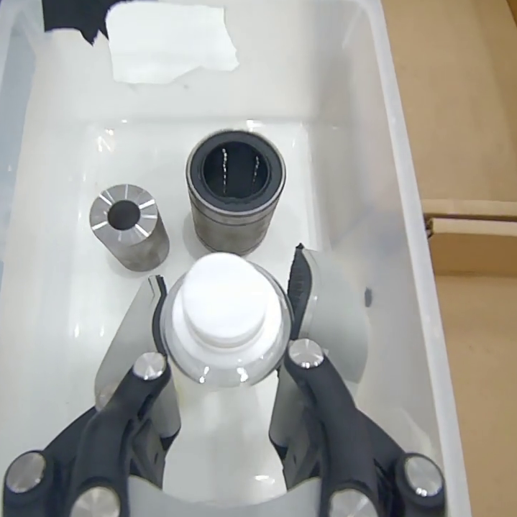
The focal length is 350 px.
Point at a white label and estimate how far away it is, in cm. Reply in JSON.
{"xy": [173, 47], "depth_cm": 20.4}
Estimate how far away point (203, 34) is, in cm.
19.6
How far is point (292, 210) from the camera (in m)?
0.25
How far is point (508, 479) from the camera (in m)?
0.21
